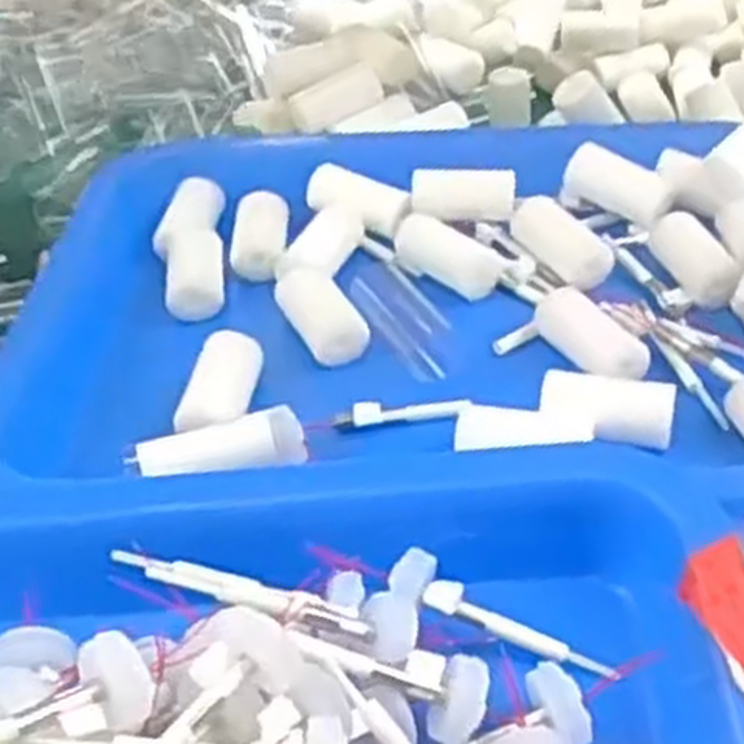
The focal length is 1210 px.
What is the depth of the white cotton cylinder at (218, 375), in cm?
39.3
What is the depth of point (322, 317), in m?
0.421
